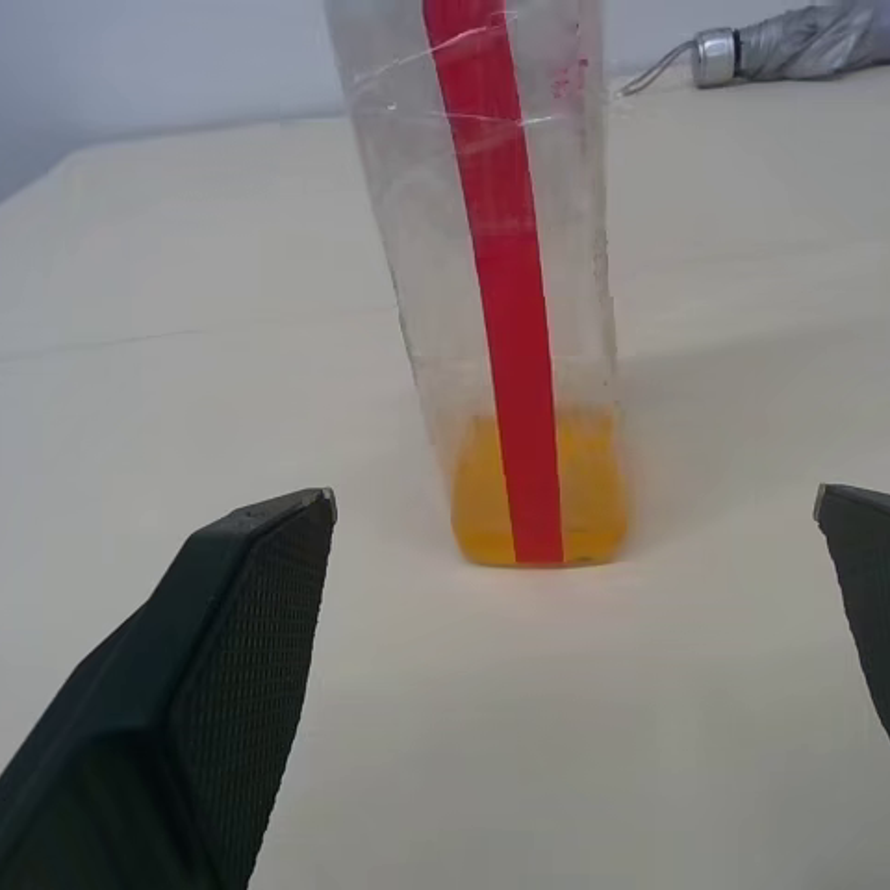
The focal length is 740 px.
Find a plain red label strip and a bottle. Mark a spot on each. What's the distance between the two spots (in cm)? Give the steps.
Plain red label strip: pixel (503, 316), depth ≈ 14.3 cm
Bottle: pixel (503, 279), depth ≈ 13.9 cm
Difference in the image plane ≈ 0.6 cm
Depth difference = 14.3 − 13.9 = 0.4 cm
Straight-line distance = √(difference in the image plane² + depth difference²) = √(0.6² + 0.4²) = 0.7 cm
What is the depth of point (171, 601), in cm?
6.7
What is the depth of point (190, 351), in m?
0.29
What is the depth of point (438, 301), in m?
0.14
